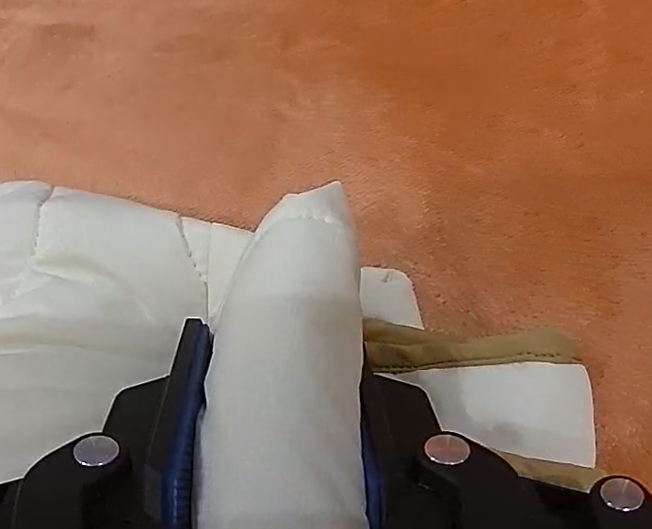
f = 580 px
what is distance of pixel (132,259) to the camera
(Unit: cm) Roughly is fine. Leave out the unit. Answer: 15
Say which is more distant from the camera: pixel (414,339) or pixel (364,374). Answer: pixel (414,339)
What distance is pixel (264,73) from the camera at (cm)? Roughly is fine. Leave out the unit. Answer: 18
